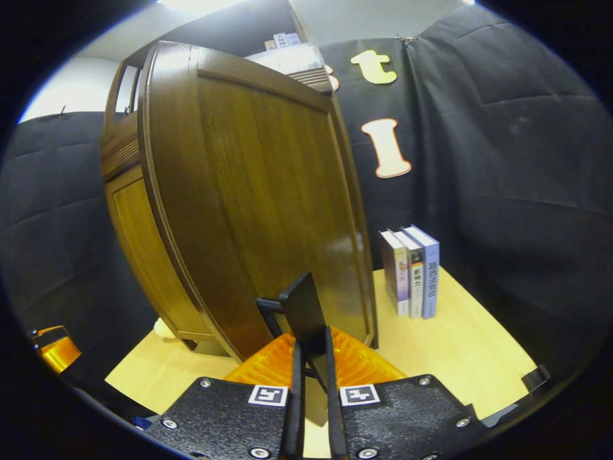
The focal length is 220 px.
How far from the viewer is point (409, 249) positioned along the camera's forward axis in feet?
1.449

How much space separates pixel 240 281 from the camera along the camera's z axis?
0.439ft

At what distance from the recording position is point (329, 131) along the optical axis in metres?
0.282

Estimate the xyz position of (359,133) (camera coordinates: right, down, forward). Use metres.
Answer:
(0.236, -0.491, 0.871)

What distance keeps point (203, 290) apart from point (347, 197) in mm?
256

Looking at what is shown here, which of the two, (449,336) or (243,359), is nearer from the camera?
(243,359)

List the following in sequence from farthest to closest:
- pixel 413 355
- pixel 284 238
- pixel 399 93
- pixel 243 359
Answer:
pixel 399 93
pixel 413 355
pixel 284 238
pixel 243 359

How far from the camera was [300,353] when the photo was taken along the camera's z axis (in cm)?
10.1

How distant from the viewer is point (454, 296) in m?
0.500

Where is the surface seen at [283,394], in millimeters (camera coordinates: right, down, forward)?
(-10, 73, 61)

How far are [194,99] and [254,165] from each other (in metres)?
0.075

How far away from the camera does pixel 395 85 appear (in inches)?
30.50

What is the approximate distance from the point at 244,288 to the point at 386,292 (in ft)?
1.999

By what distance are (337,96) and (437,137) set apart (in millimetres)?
515

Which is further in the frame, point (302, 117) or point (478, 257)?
point (478, 257)

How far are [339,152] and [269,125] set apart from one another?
0.152m

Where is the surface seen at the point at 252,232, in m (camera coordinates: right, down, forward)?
(-0.038, 0.002, 0.151)

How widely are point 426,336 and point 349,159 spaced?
47.3 centimetres

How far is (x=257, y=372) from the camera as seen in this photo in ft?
0.268

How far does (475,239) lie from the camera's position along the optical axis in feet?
2.104

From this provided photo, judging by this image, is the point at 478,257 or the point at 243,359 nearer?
the point at 243,359

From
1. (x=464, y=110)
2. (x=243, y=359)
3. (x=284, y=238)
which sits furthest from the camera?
(x=464, y=110)

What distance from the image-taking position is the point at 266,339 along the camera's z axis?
14.2 cm
